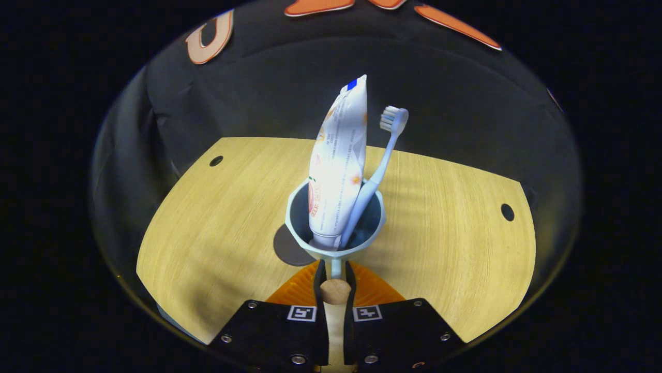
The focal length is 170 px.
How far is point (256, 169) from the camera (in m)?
0.315
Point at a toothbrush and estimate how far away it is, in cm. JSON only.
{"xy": [394, 115], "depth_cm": 9.2}
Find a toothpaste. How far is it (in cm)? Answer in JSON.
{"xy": [339, 149], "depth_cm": 10.1}
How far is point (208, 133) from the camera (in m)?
0.413
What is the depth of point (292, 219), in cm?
12.3
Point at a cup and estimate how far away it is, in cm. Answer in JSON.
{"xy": [373, 218], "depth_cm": 13.2}
